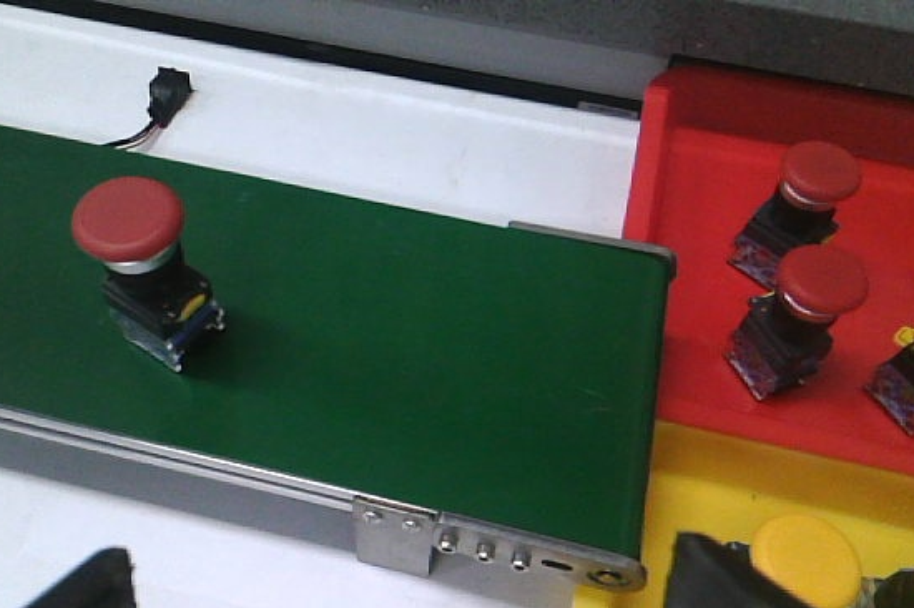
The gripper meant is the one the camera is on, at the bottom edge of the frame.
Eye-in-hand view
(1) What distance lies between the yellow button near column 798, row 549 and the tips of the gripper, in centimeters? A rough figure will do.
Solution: Straight-line range from the fingertips to the yellow button near column 798, row 549: 23cm.
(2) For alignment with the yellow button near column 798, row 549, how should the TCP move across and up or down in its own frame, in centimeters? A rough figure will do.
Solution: To center the yellow button near column 798, row 549 on the tool axis, the gripper moves 14cm right and 9cm down.
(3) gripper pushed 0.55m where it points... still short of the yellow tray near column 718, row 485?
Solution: no
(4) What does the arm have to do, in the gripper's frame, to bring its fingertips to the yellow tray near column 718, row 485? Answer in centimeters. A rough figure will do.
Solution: In the tool frame, the offset from the fingertips to the yellow tray near column 718, row 485 is 15cm right, 11cm down and 25cm forward.
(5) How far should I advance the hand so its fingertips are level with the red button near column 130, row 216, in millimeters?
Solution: Projected onto the approach axis, the distance from the fingertips to the red button near column 130, row 216 comes to 200mm.
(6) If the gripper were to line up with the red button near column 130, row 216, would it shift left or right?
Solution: Aligning the TCP with the red button near column 130, row 216 requires a shift to the left.
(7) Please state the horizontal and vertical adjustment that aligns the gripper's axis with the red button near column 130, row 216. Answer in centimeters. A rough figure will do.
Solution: Aligning the claw with the red button near column 130, row 216 in the end effector's frame takes 10cm left and 2cm up.
